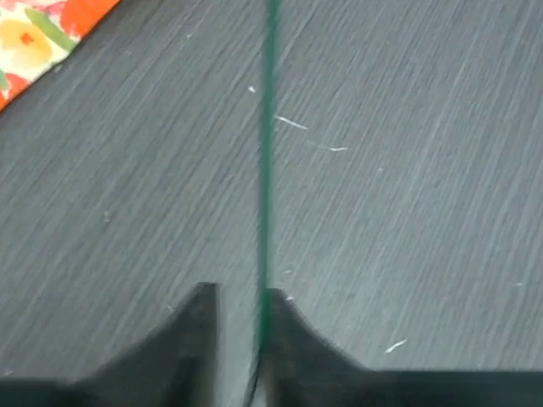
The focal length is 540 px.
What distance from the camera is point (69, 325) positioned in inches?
8.18

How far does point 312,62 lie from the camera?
27.8 cm

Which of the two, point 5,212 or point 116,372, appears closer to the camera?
point 116,372

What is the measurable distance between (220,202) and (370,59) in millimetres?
115

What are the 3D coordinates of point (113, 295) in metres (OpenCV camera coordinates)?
(-0.065, 0.038, 0.216)

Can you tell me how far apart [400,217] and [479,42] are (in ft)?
0.395

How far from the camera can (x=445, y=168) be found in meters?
0.271

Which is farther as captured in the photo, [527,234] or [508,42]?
[508,42]

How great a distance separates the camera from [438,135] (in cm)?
27.7

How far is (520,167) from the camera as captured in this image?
0.280 meters

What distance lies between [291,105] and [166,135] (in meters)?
0.063

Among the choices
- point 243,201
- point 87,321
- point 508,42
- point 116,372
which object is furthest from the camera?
point 508,42

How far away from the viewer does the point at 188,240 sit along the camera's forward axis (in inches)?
9.08

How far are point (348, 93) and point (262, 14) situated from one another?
0.061m

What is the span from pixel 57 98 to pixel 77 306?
97mm

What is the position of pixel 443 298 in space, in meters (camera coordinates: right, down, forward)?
(0.078, 0.044, 0.245)

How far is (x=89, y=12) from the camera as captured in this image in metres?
0.247

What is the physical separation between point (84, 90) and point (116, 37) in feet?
0.110

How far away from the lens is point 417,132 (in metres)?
0.275

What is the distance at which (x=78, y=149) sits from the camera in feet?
0.772

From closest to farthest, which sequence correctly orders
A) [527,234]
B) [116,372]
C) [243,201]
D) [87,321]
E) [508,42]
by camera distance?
[116,372], [87,321], [243,201], [527,234], [508,42]

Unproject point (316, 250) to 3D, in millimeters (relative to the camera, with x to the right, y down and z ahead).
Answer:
(20, 21, 241)

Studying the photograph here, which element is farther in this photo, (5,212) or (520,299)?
(520,299)
